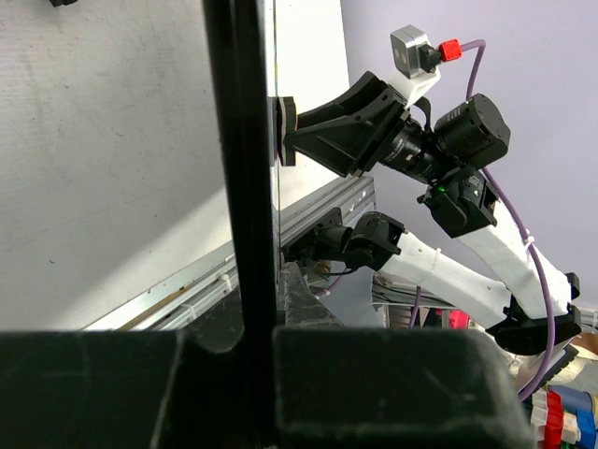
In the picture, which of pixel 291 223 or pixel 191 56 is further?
pixel 291 223

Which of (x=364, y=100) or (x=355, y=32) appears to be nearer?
(x=364, y=100)

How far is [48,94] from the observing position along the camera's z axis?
293 mm

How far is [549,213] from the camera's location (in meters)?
0.73

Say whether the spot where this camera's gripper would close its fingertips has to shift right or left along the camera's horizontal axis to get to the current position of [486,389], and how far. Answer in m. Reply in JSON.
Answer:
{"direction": "right", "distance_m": 0.022}

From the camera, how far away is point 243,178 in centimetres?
5.2

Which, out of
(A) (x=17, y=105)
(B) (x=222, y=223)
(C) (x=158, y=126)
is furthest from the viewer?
(B) (x=222, y=223)

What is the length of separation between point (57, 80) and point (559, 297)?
0.63m

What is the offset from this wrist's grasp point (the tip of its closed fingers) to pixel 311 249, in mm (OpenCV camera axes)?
(40, 21, 500)

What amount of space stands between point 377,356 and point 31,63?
35.5cm

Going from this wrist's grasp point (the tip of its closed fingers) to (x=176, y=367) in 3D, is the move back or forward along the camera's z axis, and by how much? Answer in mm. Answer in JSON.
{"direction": "back", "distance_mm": 109}

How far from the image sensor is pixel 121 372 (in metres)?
0.03

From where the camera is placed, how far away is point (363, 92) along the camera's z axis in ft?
1.34

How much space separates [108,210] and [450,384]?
365 millimetres

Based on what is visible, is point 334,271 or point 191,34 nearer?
point 191,34

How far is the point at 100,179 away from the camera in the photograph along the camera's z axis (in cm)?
33.5

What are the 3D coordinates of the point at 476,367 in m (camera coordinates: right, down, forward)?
(0.016, 0.012, 0.033)

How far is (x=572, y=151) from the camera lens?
2.201 ft

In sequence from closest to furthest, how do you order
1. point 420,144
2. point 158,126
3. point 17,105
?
point 17,105 → point 158,126 → point 420,144

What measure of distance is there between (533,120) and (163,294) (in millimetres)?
712

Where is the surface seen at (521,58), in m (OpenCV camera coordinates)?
(0.413, -0.304, 0.652)

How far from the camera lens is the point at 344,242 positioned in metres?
0.61

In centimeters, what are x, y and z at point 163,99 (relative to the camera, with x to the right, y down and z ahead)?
(-13.6, -13.5, 38.5)

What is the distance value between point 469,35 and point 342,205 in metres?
0.40

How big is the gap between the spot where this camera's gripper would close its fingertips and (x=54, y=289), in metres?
0.25

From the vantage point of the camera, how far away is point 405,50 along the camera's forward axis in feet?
1.21

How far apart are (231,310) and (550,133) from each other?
0.79 m
